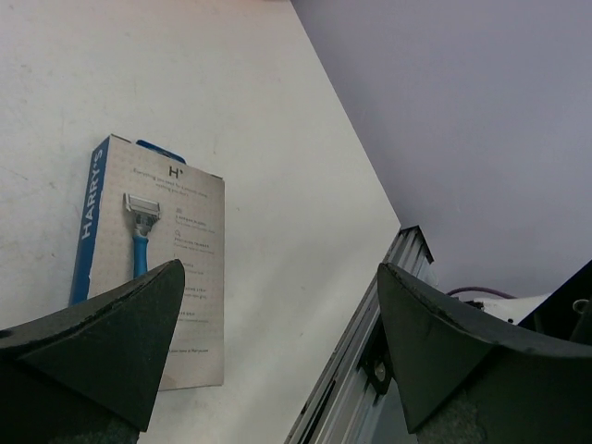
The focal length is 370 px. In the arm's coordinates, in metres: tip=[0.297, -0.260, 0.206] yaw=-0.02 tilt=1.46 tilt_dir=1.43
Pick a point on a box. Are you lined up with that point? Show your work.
Box: at (188, 233)
Spot straight below the gripper: (90, 334)
Gap right in the picture: about 0.042 m
Gap up in the picture: about 0.088 m
Picture right, in the arm's axes = (cos(yaw), sin(yaw)) = (cos(-0.02), sin(-0.02)) = (1.000, -0.020)
Picture up, in the arm's axes = (-sin(yaw), cos(yaw)) = (0.020, 1.000)
Move = gap right * picture right + gap up * picture up = 0.042 * (1.000, -0.020) + 0.088 * (0.020, 1.000) = (0.044, 0.087) m
New position = tip + move = (0.297, -0.260) + (0.044, 0.087) = (0.341, -0.173) m
Length of the move = sqrt(0.044^2 + 0.087^2) = 0.097 m
Lined up (within 0.02 m)? 0.097 >= 0.02, so no
